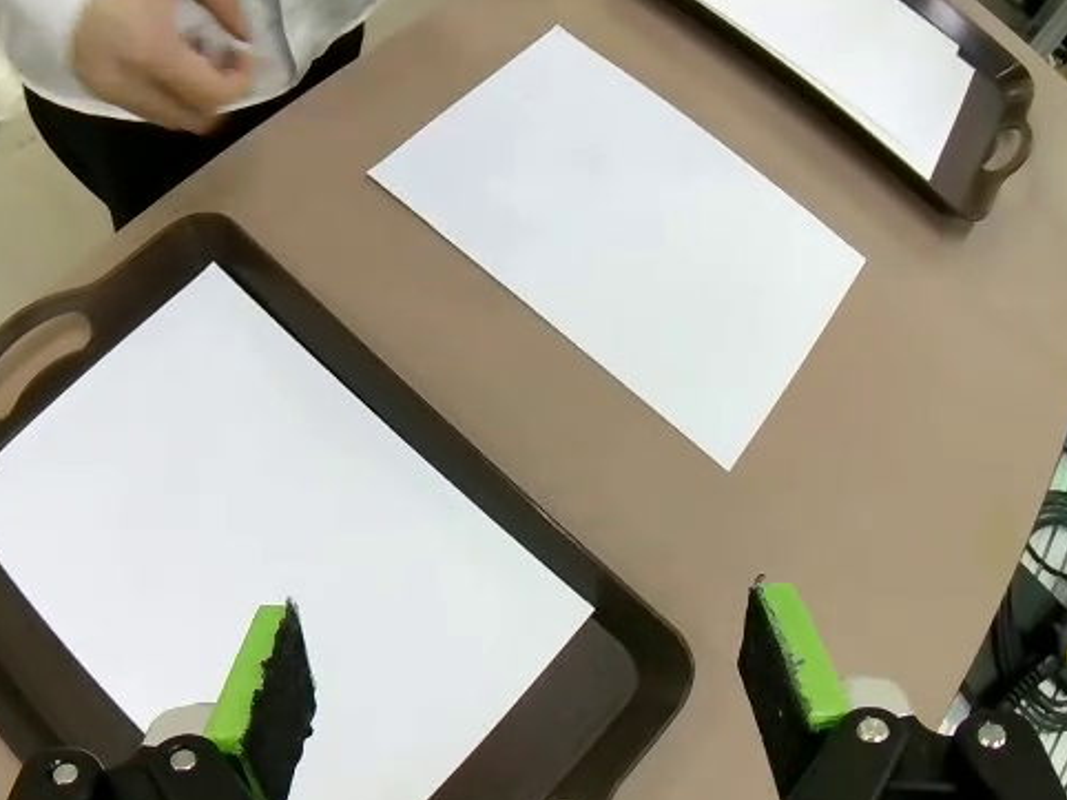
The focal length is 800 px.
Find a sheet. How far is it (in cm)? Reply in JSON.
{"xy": [578, 187], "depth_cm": 52.9}
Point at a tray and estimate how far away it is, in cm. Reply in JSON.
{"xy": [612, 690], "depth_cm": 40.1}
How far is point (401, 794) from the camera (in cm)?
36.3
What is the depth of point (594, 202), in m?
0.53
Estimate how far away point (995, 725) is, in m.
0.09
